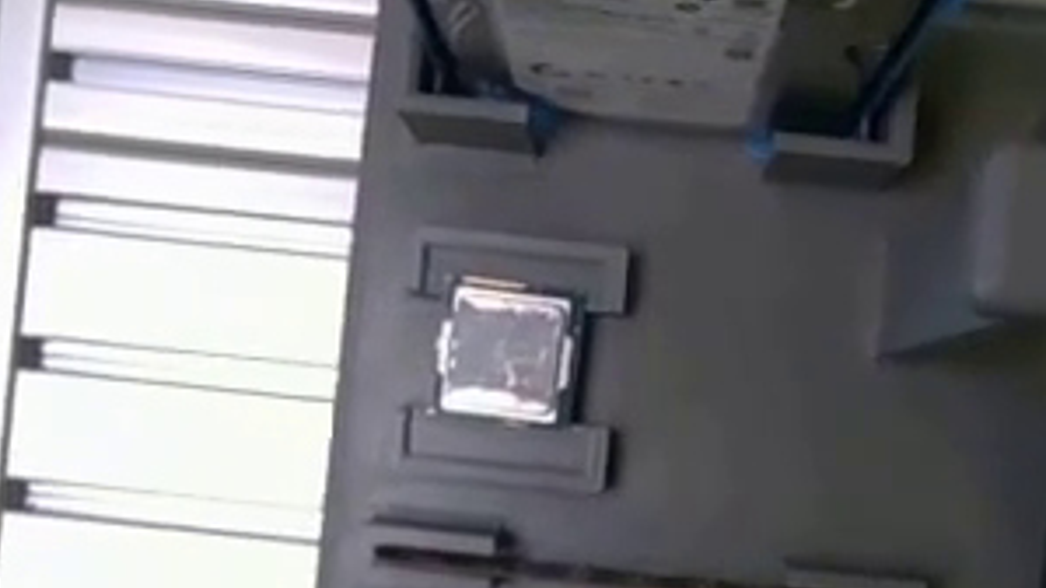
The width of the small silver chip @ (509, 351) is 3.6 cm.
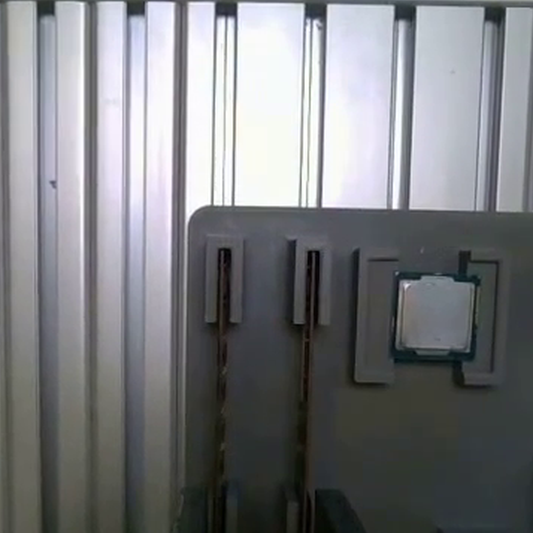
The width of the square silver chip is 3.3 cm.
